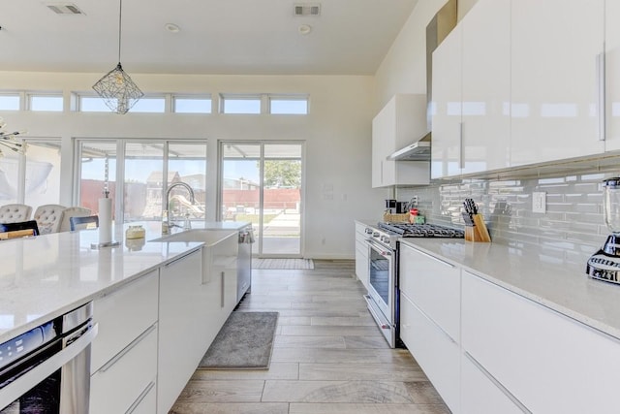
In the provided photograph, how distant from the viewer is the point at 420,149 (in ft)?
7.77

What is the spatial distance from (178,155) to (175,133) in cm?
44

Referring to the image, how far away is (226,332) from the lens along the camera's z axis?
2.46 metres

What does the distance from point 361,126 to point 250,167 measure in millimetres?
2400

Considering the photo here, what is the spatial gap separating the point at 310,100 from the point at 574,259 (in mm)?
5052

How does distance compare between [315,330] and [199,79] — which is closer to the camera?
[315,330]

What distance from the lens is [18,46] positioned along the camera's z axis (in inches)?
179

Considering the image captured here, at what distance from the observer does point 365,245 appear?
331cm

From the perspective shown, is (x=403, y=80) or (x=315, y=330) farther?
(x=403, y=80)

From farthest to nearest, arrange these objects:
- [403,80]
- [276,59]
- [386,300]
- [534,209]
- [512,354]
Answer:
[276,59] > [403,80] > [386,300] > [534,209] > [512,354]

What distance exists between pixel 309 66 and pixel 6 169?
6.28m

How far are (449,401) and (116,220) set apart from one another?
6.41m

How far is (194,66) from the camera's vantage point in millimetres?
5203

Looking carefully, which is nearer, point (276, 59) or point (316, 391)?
point (316, 391)

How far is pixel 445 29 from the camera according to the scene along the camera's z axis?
260 centimetres

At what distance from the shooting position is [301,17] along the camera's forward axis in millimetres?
3742

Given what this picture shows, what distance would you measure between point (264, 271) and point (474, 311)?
362 centimetres

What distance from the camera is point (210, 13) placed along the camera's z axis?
3.67 meters

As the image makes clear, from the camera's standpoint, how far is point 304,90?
18.3 feet

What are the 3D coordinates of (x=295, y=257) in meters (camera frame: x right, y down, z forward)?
(-0.28, 1.01, 5.59)

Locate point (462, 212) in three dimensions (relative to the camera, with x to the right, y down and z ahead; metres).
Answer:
(1.20, 0.05, 2.20)

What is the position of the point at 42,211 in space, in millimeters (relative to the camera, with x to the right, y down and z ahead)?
(-3955, 72, 4121)

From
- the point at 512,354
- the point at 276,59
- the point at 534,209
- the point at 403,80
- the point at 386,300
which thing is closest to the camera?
the point at 512,354
